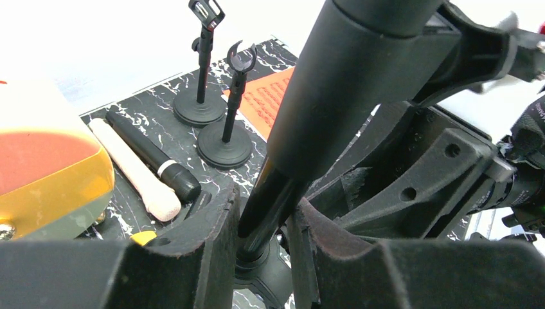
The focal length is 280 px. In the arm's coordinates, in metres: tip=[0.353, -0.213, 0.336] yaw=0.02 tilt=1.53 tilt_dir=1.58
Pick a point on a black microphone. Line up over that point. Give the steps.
Black microphone: at (175, 175)
Where the gripper would land: (202, 299)
Offset right in the picture ≈ -0.073 m
Offset up in the picture ≈ 0.173 m
Picture right, in the arm's axes = (cos(yaw), sin(yaw)) = (cos(0.02), sin(0.02)) = (1.000, 0.020)
Picture up, in the arm's axes = (-sin(yaw), cos(yaw)) = (-0.020, 1.000)
Move = offset right × picture right + offset up × picture up = -0.073 × (1.000, 0.020) + 0.173 × (-0.020, 1.000) = (-0.076, 0.172) m
Goal = tip + move = (0.353, -0.213) + (-0.076, 0.172) = (0.277, -0.041) m
Distance to move = √((-0.076)² + 0.172²) = 0.188 m
Lined up already (within 0.02 m)? 0.188 ≥ 0.02, so no
